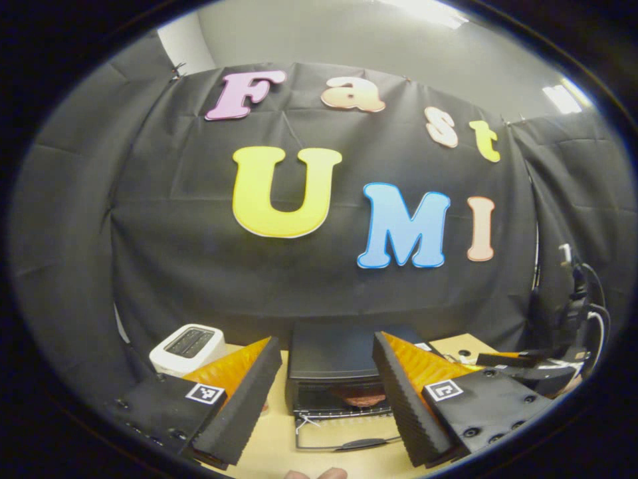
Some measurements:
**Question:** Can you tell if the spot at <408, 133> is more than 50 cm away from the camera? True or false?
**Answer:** true

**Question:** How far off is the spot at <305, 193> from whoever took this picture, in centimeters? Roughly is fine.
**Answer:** That's 65 cm.

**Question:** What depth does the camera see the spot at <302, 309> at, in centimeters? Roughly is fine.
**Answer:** Roughly 68 cm from the viewpoint.

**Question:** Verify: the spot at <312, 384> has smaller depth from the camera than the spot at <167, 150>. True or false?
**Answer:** true

